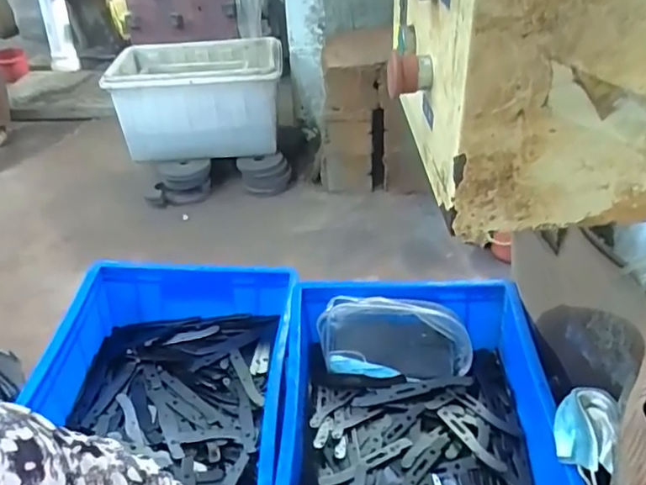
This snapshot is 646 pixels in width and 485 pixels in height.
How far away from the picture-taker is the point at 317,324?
785 millimetres

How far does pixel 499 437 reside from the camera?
26.67 inches

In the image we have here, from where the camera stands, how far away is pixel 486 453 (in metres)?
0.65

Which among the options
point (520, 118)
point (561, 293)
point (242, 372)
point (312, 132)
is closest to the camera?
point (520, 118)

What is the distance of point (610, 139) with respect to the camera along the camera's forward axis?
367mm

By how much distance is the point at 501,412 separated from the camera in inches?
27.49

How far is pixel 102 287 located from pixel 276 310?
0.26 meters

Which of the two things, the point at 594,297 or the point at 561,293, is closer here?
the point at 594,297

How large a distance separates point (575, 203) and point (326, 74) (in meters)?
1.92

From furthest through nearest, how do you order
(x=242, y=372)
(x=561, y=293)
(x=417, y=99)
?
(x=242, y=372) > (x=561, y=293) > (x=417, y=99)

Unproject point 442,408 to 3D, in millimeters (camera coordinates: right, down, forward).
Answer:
(152, 210, 705)

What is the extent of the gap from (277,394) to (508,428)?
0.29 m

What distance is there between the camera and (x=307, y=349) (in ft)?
2.67

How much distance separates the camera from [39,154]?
8.522 feet

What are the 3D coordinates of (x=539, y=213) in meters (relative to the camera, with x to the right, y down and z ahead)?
(0.159, -0.021, 0.405)

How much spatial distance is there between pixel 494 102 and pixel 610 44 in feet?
0.24

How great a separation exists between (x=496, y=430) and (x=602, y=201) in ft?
1.26

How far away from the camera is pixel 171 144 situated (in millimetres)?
2150

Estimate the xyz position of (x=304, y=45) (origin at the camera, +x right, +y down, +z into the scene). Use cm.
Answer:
(-9.8, -100.9, 281.4)

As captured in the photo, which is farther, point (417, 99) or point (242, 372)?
point (242, 372)

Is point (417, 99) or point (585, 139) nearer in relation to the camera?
point (585, 139)

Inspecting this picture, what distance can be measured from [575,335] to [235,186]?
194.5 cm

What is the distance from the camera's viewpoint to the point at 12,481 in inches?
8.63
